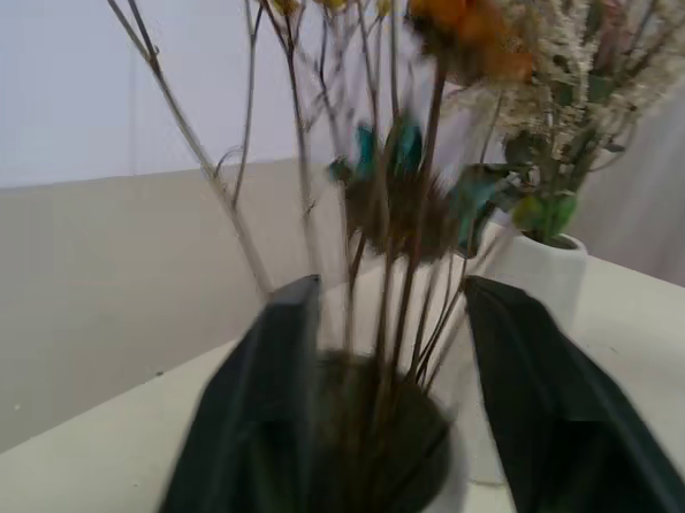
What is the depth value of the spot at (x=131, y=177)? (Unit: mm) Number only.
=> 643
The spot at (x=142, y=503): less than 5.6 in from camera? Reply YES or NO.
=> NO
